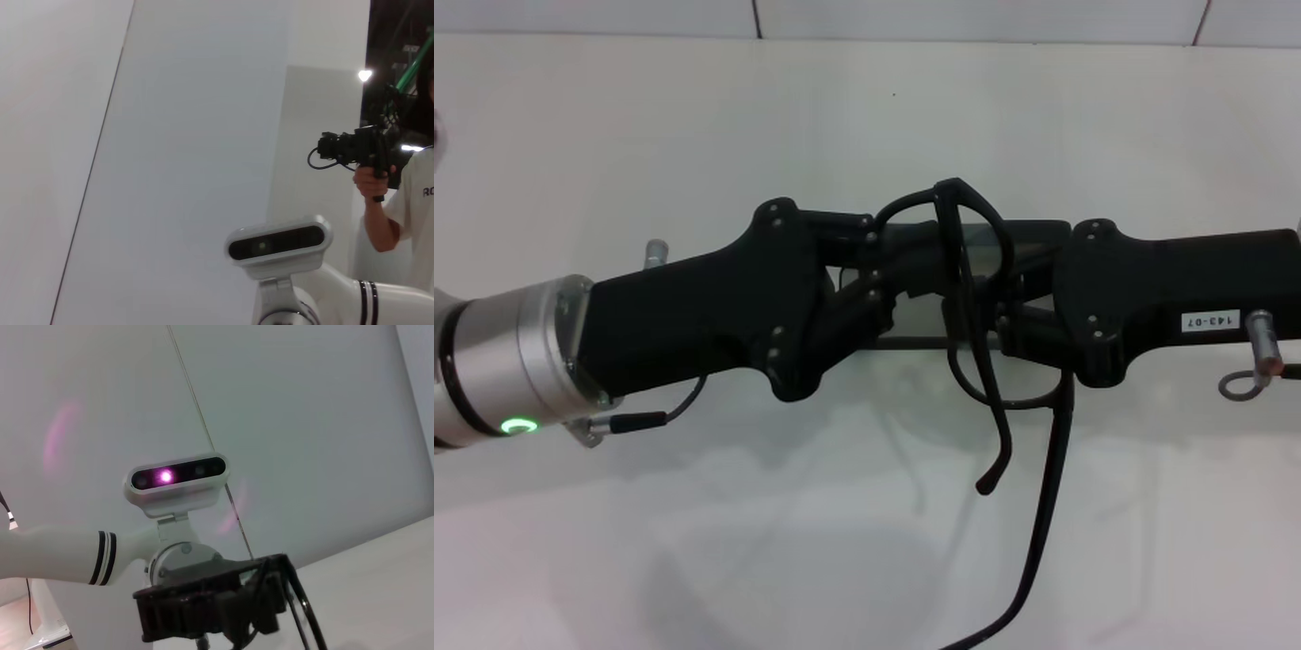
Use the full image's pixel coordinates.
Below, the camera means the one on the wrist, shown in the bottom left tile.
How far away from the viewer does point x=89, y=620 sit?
Somewhere near 71.3 centimeters.
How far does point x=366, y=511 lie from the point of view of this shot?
Point x=366, y=511 sits about 76.3 centimeters away.
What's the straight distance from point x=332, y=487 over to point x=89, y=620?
Looks like 48.7 centimeters.
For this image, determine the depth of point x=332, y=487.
About 74.2 centimeters.
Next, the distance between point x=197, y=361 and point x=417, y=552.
The distance is about 47.8 centimeters.
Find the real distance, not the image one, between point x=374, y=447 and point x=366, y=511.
About 12.0 centimeters, straight-line.
